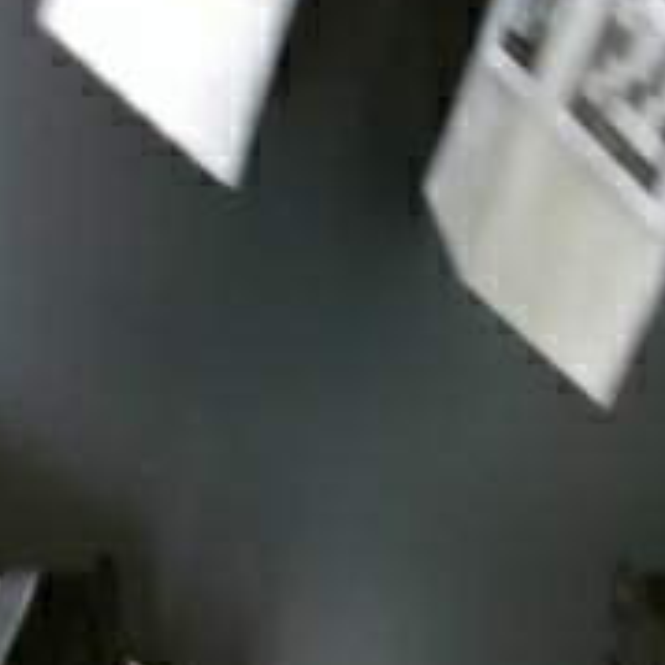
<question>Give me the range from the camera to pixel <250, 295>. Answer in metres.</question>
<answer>about 0.128 m</answer>
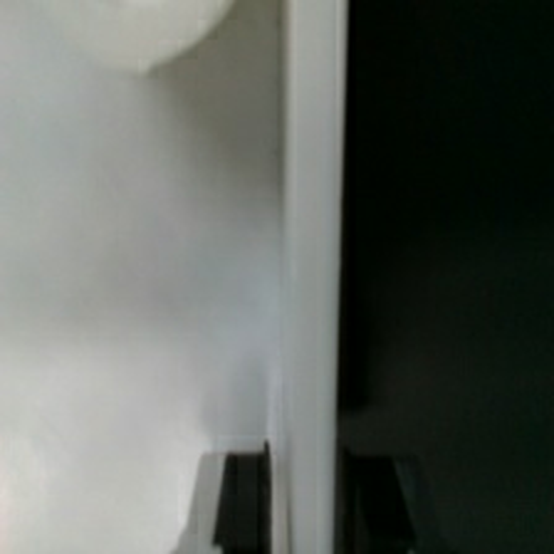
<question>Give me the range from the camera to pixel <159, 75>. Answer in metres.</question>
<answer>about 0.073 m</answer>
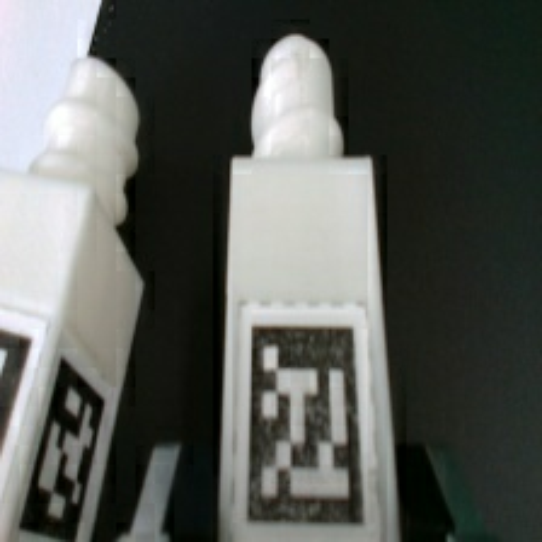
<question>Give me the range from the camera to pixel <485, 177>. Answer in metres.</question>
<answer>about 0.111 m</answer>
